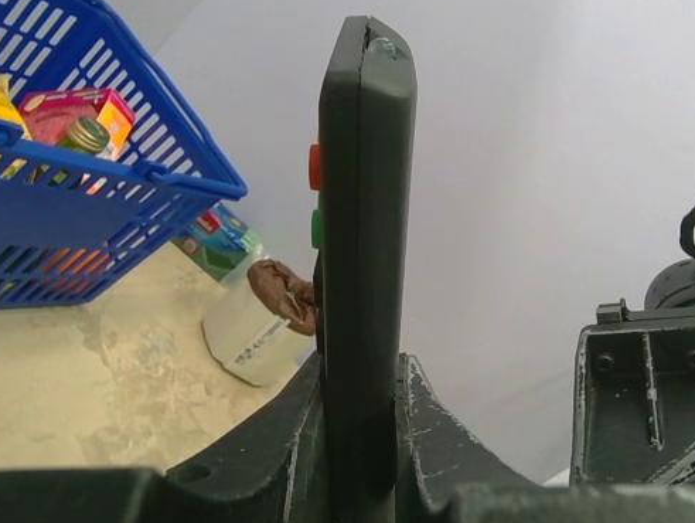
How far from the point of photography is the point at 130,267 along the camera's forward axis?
0.57 meters

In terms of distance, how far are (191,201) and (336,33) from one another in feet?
1.38

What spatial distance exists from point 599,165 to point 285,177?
1.486 feet

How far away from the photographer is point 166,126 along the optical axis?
58.3 cm

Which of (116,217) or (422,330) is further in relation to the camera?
(422,330)

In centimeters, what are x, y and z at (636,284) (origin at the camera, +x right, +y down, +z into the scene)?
(39.3, 3.1, 71.8)

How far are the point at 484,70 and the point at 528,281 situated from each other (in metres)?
0.30

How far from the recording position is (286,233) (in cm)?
86.1

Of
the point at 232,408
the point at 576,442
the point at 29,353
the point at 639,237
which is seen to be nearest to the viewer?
the point at 576,442

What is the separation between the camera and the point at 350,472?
0.358ft

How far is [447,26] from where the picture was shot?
756 millimetres

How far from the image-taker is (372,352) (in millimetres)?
100

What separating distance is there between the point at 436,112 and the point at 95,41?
16.76 inches

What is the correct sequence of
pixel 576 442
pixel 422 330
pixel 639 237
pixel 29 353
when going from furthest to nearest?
pixel 422 330
pixel 639 237
pixel 29 353
pixel 576 442

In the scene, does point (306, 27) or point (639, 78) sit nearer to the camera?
point (639, 78)

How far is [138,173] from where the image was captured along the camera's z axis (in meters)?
0.43

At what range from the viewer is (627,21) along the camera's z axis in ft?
2.25

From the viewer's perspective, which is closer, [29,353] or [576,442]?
[576,442]

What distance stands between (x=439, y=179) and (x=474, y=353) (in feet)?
0.85

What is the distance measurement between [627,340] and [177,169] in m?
0.53

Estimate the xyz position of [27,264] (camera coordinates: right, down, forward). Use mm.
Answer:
(-257, 2, 467)

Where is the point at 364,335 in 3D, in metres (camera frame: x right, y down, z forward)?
(0.003, 0.013, 0.097)

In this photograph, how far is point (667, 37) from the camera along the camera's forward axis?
2.209 ft
